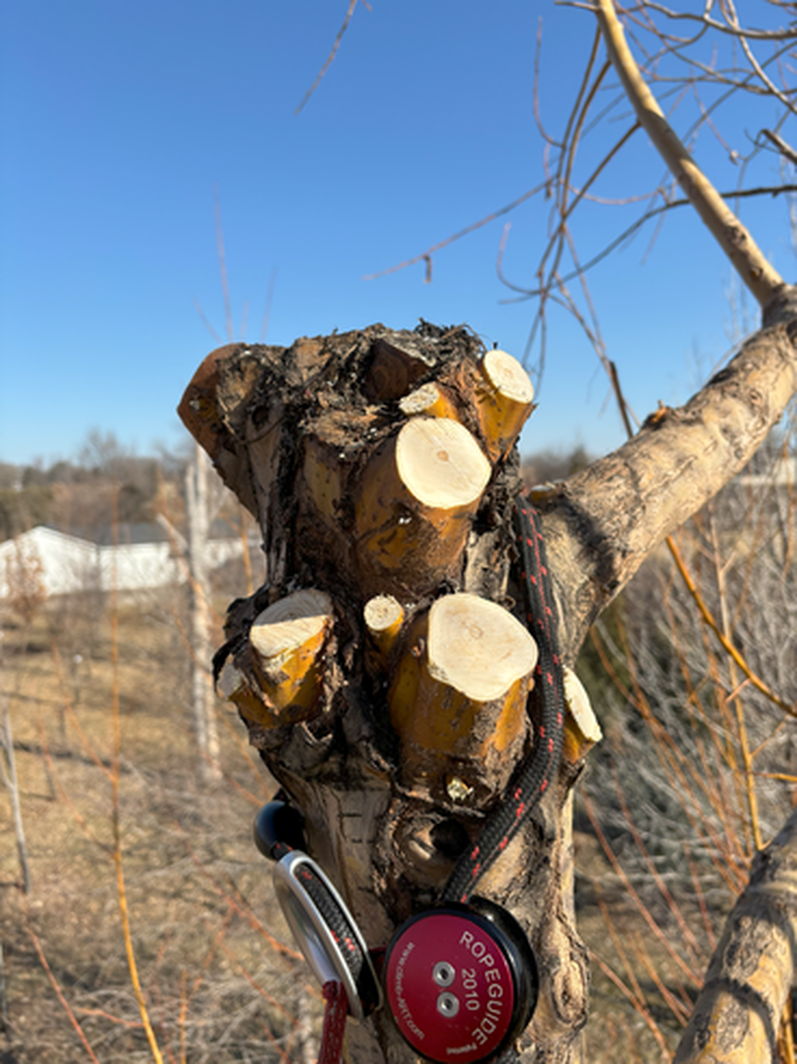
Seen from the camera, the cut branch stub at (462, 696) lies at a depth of 31.9 cm.
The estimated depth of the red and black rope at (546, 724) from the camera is 34.9 cm.
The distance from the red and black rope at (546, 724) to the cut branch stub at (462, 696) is 5.1 cm.
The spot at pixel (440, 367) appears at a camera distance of 36.6 cm.
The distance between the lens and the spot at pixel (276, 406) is 38.8 cm.
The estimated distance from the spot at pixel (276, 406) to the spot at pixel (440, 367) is 7.7 cm.
